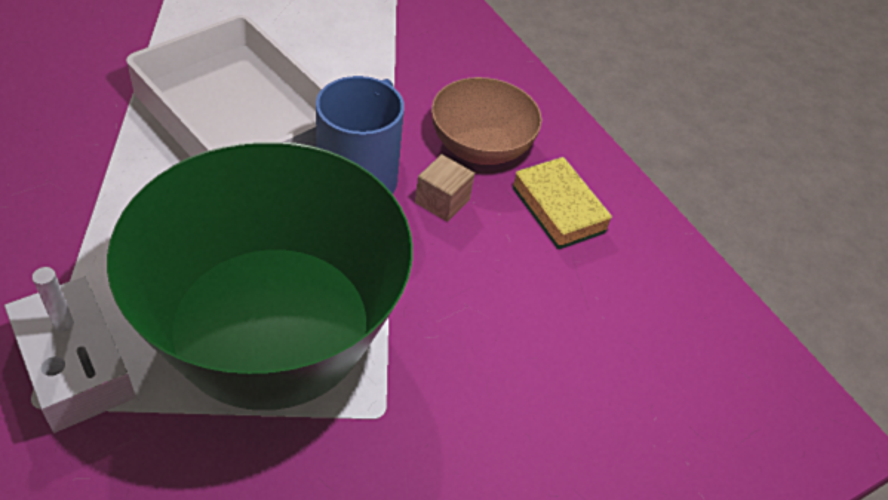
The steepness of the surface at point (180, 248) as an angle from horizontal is 73°.
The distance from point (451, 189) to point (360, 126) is 12.4 centimetres.
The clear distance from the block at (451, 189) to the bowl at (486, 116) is 2.0 centimetres.
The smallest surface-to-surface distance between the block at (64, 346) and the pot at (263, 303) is 2.8 centimetres.
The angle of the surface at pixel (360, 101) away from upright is 0°.
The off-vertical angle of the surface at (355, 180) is 15°.
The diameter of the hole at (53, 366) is 1.8 centimetres.
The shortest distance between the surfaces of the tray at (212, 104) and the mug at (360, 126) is 0.8 centimetres.
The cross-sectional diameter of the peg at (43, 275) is 1.6 centimetres.
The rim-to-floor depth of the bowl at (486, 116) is 4.2 centimetres.
